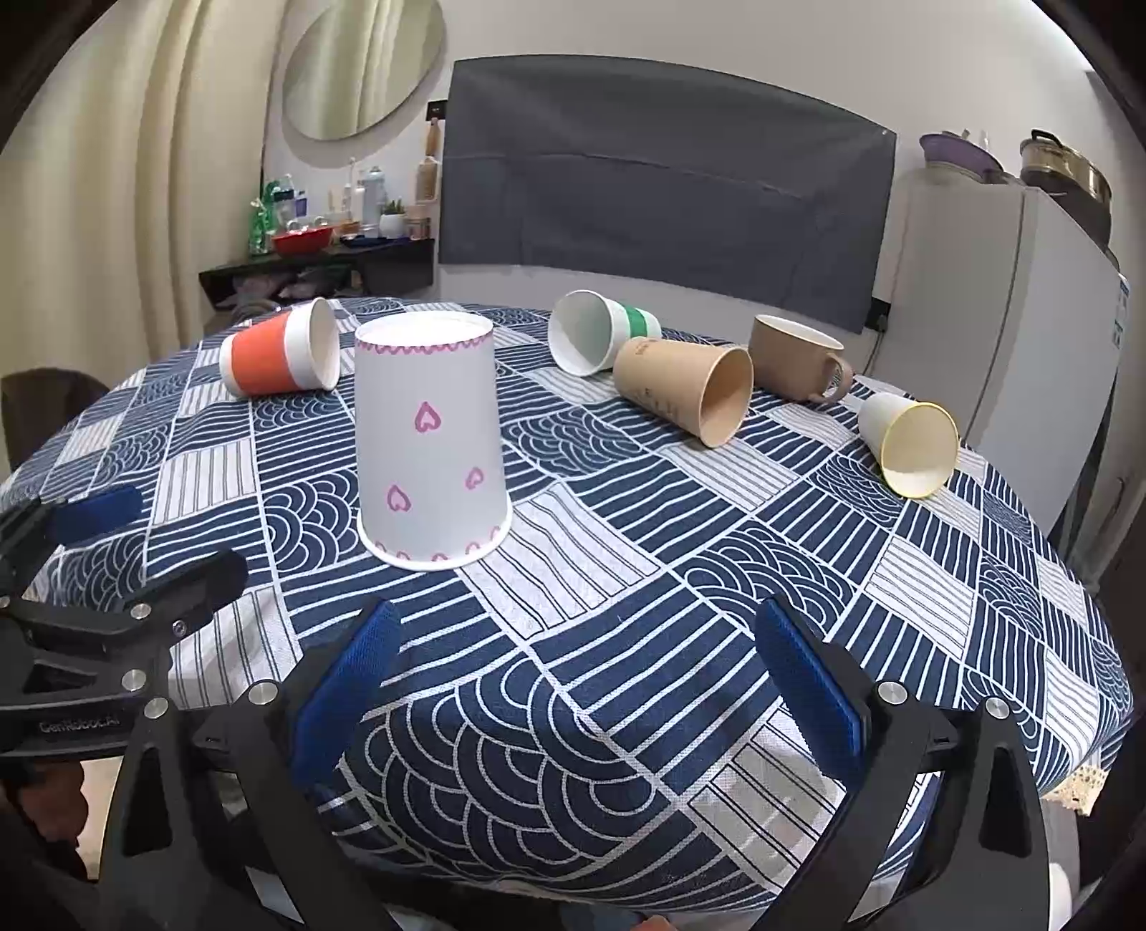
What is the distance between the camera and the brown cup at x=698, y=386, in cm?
25.8 cm.
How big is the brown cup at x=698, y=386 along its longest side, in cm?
9.9 cm.
